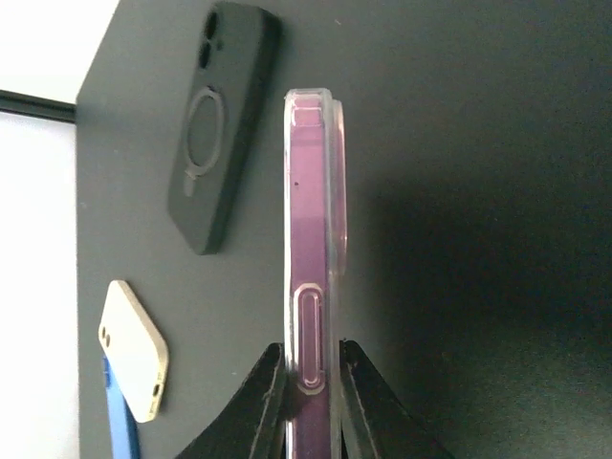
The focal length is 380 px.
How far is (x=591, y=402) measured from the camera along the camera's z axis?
0.301 feet

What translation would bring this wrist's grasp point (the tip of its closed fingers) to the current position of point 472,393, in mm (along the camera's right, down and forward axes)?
(50, 17, 19)

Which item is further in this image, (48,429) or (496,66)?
(48,429)

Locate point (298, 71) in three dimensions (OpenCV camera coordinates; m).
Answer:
(-0.002, -0.078, 0.181)

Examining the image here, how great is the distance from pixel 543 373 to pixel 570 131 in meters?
0.06

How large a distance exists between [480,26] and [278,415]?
0.12 meters

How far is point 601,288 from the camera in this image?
0.09m

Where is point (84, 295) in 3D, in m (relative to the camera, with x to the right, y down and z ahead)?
(-0.345, 0.104, 0.589)

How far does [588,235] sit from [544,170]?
0.02 meters

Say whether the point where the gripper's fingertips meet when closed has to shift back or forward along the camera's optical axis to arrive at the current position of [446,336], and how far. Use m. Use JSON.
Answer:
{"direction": "forward", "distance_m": 0.026}

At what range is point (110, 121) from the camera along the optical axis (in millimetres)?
470

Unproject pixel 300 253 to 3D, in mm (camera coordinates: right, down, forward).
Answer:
(0, 5, 75)

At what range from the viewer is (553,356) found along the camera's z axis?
9.8 centimetres

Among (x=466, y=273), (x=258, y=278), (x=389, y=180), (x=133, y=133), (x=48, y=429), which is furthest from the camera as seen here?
(x=48, y=429)

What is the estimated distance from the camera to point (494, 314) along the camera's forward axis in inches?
4.32

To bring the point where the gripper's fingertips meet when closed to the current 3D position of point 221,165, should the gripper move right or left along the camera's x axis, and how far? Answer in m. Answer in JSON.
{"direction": "left", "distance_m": 0.050}

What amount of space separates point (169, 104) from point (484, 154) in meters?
0.27

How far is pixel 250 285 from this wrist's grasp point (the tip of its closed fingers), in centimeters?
12.2

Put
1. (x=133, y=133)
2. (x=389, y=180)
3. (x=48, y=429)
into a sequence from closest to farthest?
(x=389, y=180) → (x=133, y=133) → (x=48, y=429)

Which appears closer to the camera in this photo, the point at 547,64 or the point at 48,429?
the point at 547,64

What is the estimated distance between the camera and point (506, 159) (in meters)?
0.11

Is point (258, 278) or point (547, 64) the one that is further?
point (258, 278)

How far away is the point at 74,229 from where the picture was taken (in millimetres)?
697

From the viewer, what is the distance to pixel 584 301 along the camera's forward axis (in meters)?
0.09

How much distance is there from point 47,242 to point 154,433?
49.2 cm

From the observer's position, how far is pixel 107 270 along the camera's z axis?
473mm

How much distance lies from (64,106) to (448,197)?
0.79 m
